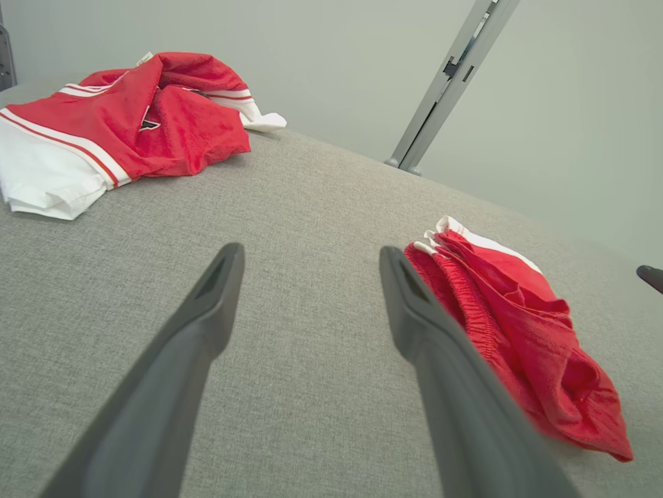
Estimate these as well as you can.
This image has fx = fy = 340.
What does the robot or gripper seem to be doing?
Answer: It seems to be getting ready to pick up or fold clothes.
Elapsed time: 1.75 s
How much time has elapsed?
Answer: 1.75 seconds
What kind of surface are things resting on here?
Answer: They are resting on a flat surface that looks covered in grey fabric.
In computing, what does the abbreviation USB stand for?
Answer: Universal Serial Bus
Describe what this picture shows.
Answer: Two gripper fingers reach over a grey surface with a crumpled red and white garment on the left and another on the right.
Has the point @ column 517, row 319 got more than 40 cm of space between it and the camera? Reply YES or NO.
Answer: NO
